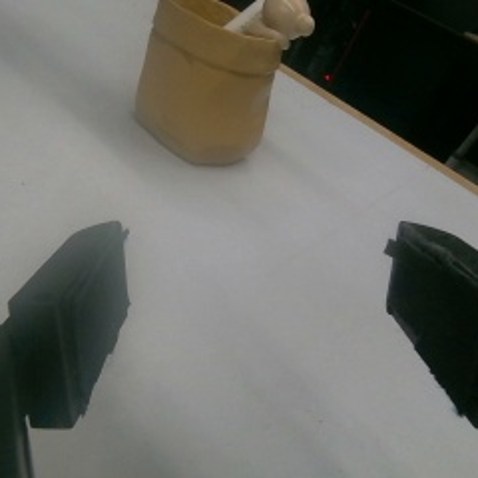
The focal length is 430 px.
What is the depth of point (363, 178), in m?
0.334
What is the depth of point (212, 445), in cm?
13.6
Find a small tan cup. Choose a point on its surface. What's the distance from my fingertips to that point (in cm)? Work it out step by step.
Where the fingertips would meet: pixel (258, 272), depth ≈ 11.2 cm
Small tan cup: pixel (212, 64), depth ≈ 22.7 cm
Forward = object depth - fingertip depth = 22.7 - 11.2 = 11.5 cm
Right of the fingertips ≈ -1.5 cm
Down from the fingertips ≈ -10.0 cm
Straight-line distance = √(forward² + right² + down²) = √(11.5² + (-1.5)² + (-10.0)²) = 15.3 cm
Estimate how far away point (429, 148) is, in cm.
156.9
